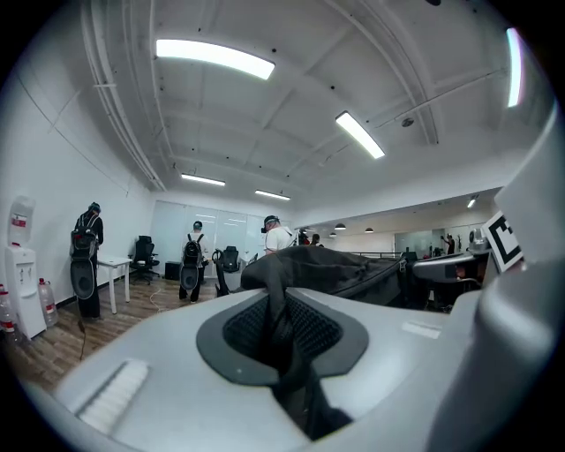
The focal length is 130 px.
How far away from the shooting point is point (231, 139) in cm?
301.0

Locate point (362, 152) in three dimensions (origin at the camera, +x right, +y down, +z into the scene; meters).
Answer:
(2.259, -1.976, 3.055)

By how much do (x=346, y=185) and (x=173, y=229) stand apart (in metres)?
5.871

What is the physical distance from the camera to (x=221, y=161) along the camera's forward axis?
12.341 feet

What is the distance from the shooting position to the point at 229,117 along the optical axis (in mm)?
2351

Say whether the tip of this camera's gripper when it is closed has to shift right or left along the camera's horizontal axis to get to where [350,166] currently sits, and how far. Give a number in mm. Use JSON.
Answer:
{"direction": "right", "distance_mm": 2245}

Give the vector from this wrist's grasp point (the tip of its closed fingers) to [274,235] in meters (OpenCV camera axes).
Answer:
(-0.072, 0.064, 1.252)

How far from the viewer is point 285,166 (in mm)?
4245

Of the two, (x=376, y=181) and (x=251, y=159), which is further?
(x=251, y=159)

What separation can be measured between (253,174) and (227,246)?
2.691 m

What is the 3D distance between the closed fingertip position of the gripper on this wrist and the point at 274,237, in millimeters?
1243

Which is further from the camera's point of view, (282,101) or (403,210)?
(403,210)

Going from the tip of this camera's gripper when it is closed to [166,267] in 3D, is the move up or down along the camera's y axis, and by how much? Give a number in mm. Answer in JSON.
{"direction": "down", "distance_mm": 1245}

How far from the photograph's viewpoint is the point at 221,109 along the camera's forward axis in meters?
2.093

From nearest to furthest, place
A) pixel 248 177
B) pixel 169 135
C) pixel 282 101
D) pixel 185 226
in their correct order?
pixel 282 101
pixel 169 135
pixel 185 226
pixel 248 177

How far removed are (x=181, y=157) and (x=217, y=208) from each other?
210.6 cm

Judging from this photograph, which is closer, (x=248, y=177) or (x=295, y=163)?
(x=295, y=163)

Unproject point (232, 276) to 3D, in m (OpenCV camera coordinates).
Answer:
(-0.734, 0.817, 1.904)

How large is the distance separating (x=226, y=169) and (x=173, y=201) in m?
2.161

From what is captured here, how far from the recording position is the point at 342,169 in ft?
13.333

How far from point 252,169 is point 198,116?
7.734 ft

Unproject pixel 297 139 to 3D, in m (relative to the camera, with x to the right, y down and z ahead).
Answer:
(0.449, -2.135, 3.026)

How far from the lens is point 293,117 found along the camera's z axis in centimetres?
235.7

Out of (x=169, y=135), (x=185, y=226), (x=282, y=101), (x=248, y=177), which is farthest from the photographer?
(x=248, y=177)

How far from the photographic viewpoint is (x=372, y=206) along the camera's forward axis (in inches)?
125.96

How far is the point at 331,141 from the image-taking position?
114.88 inches

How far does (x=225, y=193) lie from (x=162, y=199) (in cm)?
225.8
